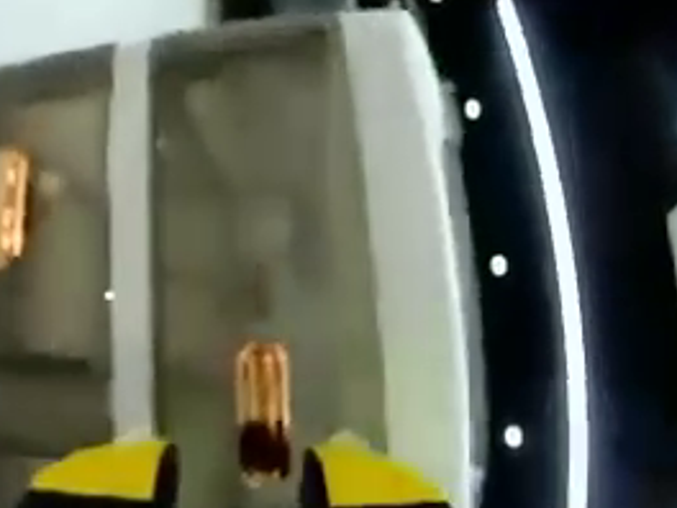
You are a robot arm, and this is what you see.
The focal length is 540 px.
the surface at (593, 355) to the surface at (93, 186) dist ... 369.5 centimetres
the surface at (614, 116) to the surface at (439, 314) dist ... 334.6 centimetres
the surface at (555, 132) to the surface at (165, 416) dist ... 381.0 centimetres
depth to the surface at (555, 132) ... 350.2 centimetres
